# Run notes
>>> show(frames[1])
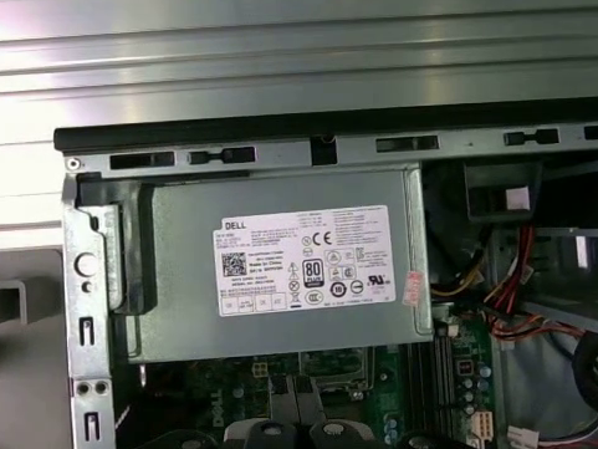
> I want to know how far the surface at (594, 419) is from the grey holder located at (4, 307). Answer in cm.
43.4
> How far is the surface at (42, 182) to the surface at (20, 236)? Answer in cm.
4.5
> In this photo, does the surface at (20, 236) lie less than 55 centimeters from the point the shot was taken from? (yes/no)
yes
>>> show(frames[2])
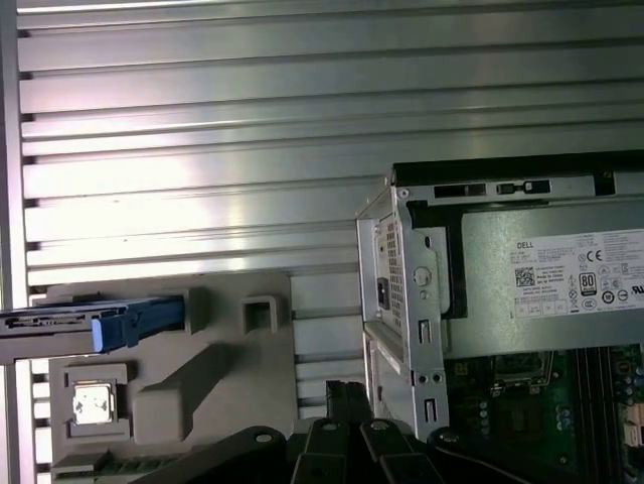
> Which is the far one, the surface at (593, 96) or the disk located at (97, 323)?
surface at (593, 96)
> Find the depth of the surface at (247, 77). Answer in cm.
37.3
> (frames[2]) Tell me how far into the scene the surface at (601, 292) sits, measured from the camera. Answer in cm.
21.1
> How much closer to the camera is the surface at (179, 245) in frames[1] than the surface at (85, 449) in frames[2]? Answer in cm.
13.3
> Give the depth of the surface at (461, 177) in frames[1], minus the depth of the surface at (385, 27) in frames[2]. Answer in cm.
-15.1
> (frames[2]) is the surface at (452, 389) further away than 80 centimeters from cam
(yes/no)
no
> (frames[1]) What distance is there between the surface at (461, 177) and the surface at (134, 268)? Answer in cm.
15.0
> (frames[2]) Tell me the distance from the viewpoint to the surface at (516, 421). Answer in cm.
34.5
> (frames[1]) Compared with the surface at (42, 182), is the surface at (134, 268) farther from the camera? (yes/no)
no
